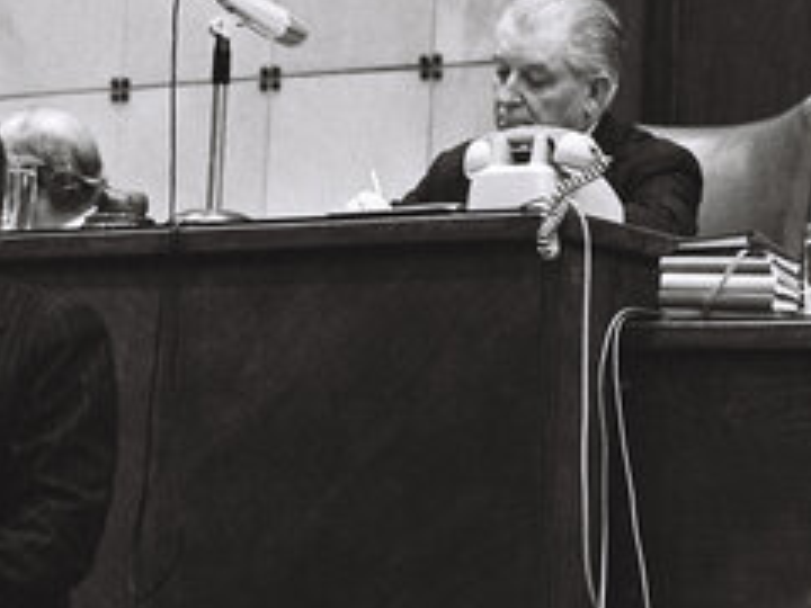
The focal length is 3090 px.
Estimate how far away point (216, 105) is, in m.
4.852
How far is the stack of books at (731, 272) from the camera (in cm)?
430.1
